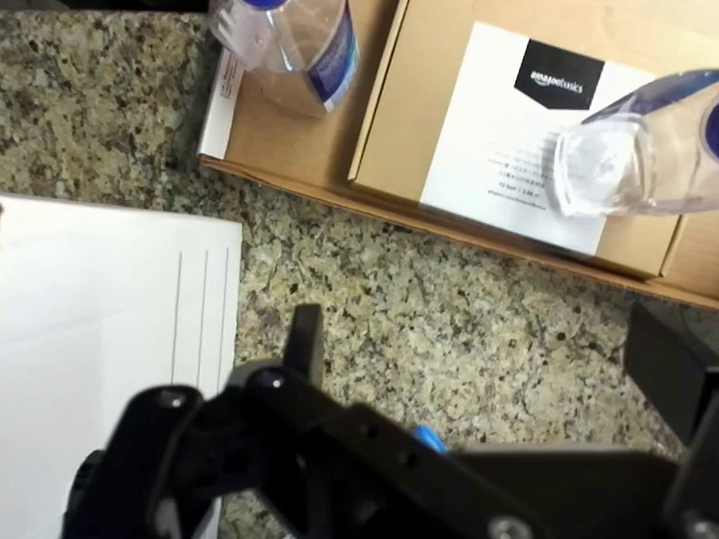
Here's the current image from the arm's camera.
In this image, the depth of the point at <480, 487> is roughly 75 mm.
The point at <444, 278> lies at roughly 426 mm from the camera.
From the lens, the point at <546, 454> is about 95 mm away.
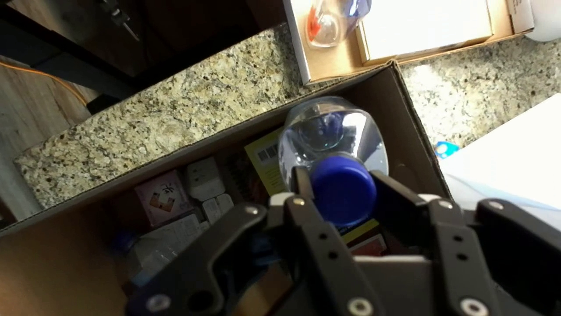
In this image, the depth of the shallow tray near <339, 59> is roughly 537 mm.
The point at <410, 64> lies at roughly 558 mm from the camera.
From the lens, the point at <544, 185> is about 346 mm away.
